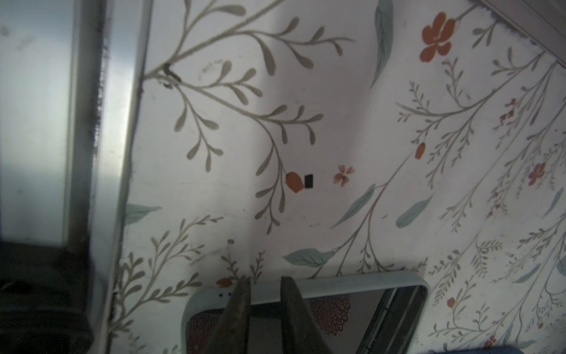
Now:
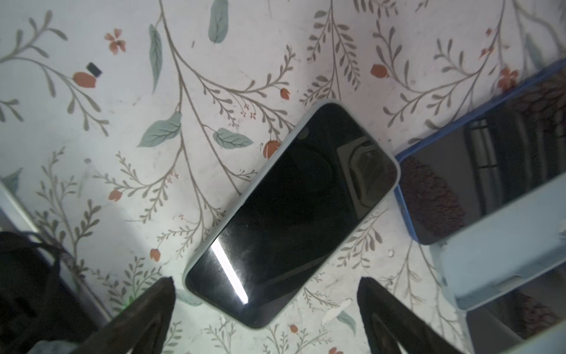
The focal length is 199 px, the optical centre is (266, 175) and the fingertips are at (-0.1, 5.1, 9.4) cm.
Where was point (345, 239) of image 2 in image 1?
out of view
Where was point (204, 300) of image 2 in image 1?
out of view
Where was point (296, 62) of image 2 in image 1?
[422, 269]
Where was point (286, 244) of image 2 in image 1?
out of view
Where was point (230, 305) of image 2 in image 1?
out of view
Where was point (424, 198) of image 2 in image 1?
out of view
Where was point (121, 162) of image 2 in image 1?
[256, 260]
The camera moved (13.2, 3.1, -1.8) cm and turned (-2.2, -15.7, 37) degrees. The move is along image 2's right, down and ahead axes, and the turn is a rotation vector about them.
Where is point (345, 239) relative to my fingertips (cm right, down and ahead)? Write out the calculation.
Match in image 1: out of view, so can't triangulate
Depth by eye: about 14.0 cm
Right of the camera: about 5.6 cm
Down from the camera: about 4.2 cm
From the fingertips = (right, down, depth) - fingertips = (5.6, 4.2, 14.0) - (-0.1, 5.1, 9.4) = (5.7, -0.9, 4.6) cm
Would closing now pinch that exact spot? no
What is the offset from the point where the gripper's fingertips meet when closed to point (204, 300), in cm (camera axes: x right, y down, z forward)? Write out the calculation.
Match in image 1: out of view, so can't triangulate
Depth by eye: about 13.4 cm
Right of the camera: about -4.1 cm
Down from the camera: about 7.9 cm
From the fingertips = (right, down, depth) - fingertips = (-4.1, 7.9, 13.4) - (-0.1, 5.1, 9.4) = (-4.0, 2.8, 4.0) cm
Would closing now pinch that exact spot? no
